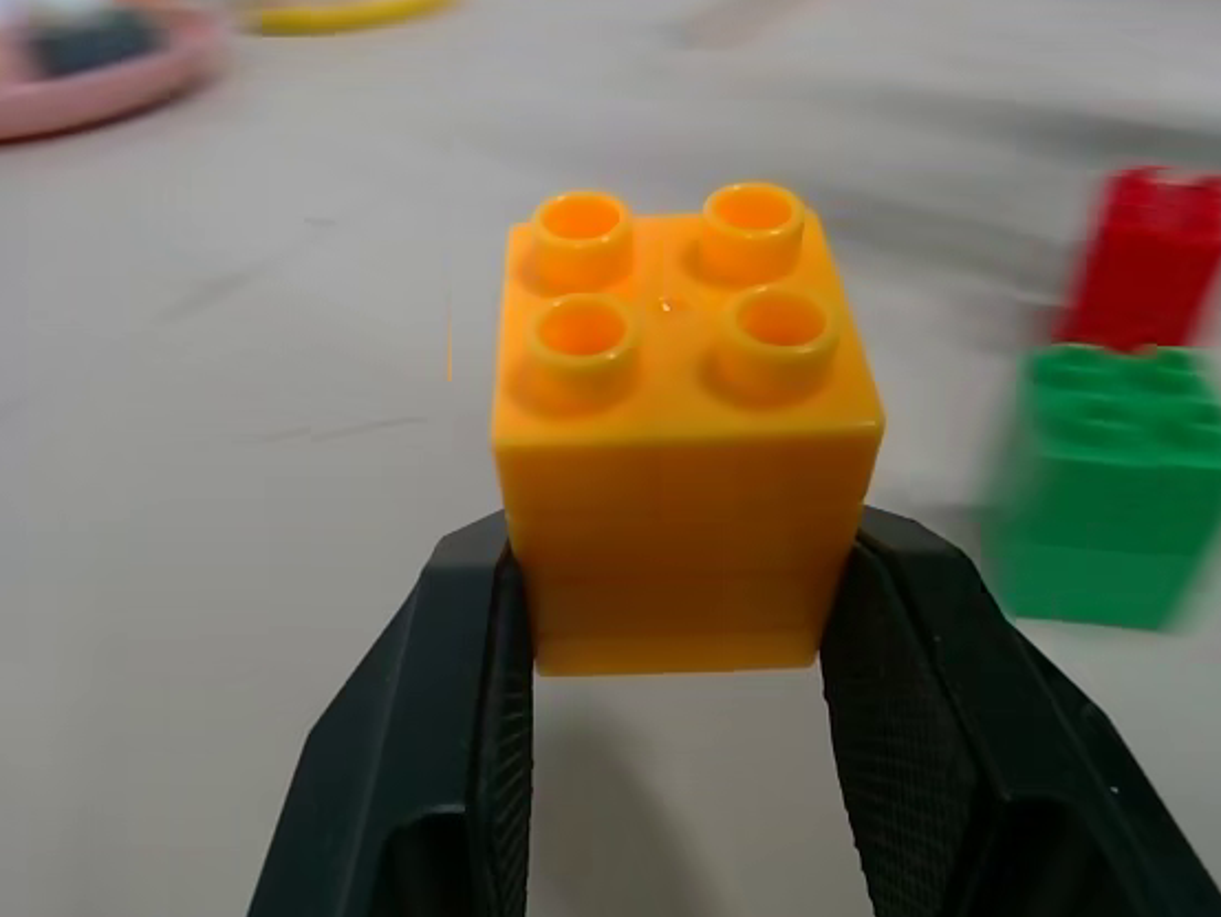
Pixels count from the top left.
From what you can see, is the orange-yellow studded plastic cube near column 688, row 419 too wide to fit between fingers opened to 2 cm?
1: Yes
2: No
1
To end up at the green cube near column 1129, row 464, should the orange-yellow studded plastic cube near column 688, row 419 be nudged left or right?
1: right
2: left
1
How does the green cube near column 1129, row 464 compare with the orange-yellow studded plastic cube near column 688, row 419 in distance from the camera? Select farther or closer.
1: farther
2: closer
1
